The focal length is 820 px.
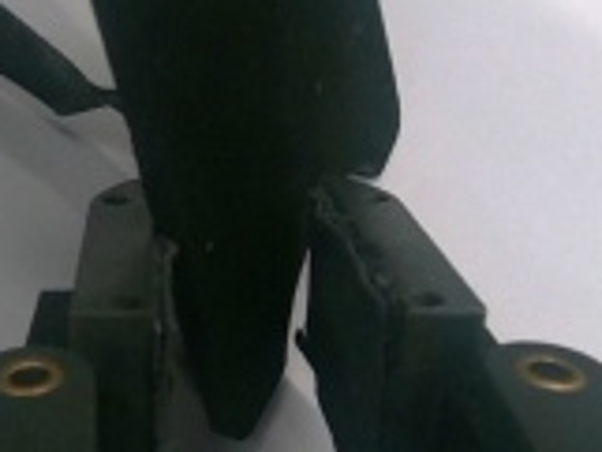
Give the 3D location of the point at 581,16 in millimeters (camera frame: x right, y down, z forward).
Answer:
(58, -44, 180)

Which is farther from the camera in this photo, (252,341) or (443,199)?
(443,199)

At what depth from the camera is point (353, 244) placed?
8.6 centimetres

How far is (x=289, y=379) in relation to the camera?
0.334 ft

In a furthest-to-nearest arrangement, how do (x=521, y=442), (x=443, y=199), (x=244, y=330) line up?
(x=443, y=199) > (x=244, y=330) > (x=521, y=442)

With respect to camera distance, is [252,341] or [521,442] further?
[252,341]

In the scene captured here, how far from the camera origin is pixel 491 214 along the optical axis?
146 mm

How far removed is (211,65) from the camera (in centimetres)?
8.4

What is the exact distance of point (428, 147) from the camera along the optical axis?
5.89 inches

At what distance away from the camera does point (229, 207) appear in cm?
8.8

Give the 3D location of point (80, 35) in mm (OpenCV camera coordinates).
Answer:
(-40, -34, 141)

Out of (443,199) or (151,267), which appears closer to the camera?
(151,267)

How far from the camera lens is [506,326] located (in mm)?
135

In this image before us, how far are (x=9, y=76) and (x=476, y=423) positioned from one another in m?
0.094

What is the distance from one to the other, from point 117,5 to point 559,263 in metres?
0.095

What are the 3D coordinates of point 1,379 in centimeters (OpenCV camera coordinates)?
(-2.4, 1.3, 6.3)

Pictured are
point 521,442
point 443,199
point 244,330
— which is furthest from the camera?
point 443,199

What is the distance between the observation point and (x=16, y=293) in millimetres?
113

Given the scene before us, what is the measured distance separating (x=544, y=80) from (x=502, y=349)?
0.105m

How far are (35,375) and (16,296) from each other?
0.051m

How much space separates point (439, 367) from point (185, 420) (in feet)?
0.116

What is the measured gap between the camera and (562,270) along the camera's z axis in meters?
0.144

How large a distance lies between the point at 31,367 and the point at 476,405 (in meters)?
0.037
